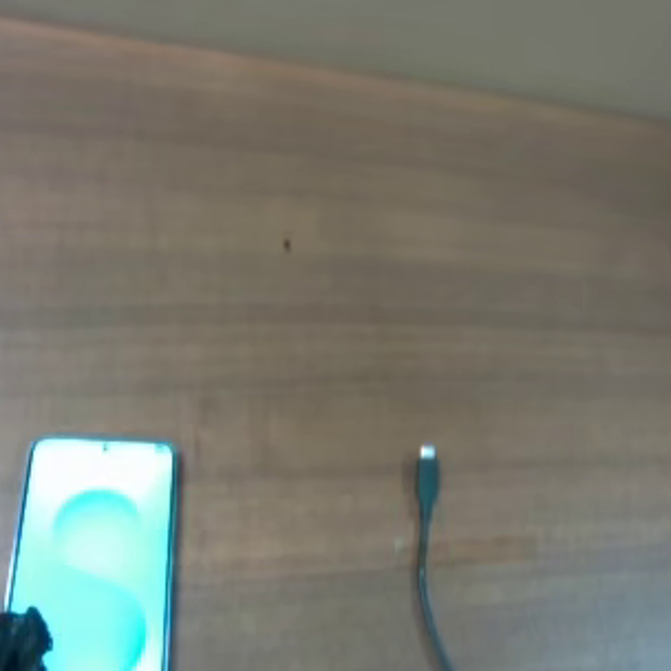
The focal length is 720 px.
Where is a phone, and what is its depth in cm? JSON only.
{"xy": [91, 555], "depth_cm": 33.3}
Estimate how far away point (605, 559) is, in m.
0.429
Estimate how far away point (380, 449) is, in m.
0.414
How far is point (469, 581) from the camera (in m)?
0.395
